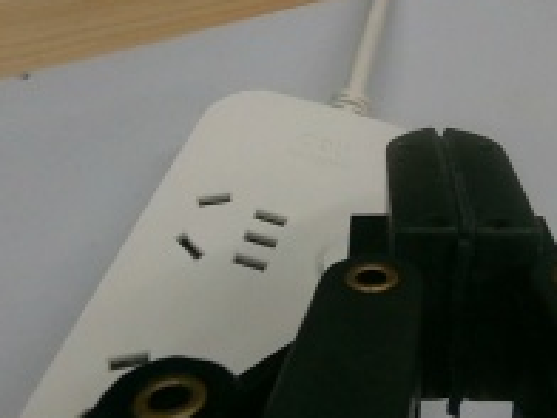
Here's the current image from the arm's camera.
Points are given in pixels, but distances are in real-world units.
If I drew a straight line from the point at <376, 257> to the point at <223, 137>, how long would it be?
My estimate is 3.5in.
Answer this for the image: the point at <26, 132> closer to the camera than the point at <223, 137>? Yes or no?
No.
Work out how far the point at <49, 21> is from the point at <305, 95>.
Approximately 4.5in.
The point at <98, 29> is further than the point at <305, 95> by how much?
The point at <98, 29> is 1.7in farther back.
